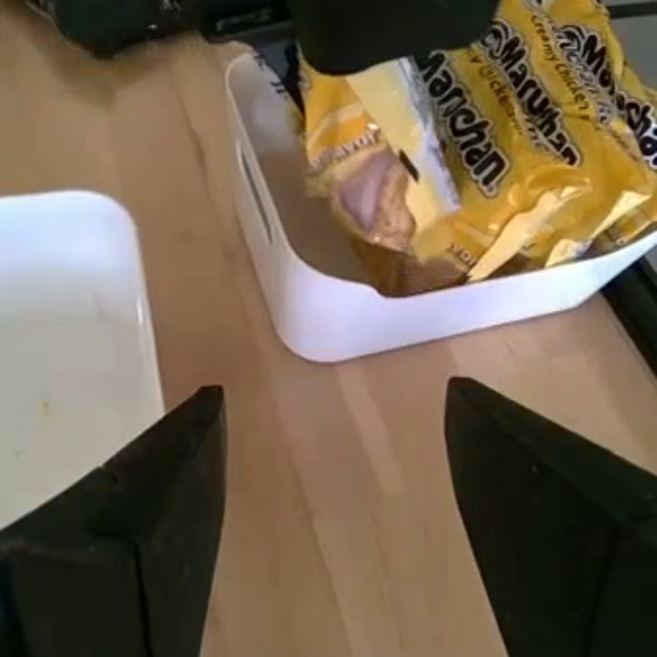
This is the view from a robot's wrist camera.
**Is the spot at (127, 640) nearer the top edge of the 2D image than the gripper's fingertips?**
no

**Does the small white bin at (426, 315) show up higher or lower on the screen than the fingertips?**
higher

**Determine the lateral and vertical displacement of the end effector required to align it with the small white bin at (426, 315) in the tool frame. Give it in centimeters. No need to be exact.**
right by 6; down by 5

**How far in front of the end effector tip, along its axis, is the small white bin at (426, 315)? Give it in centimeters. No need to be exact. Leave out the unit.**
17

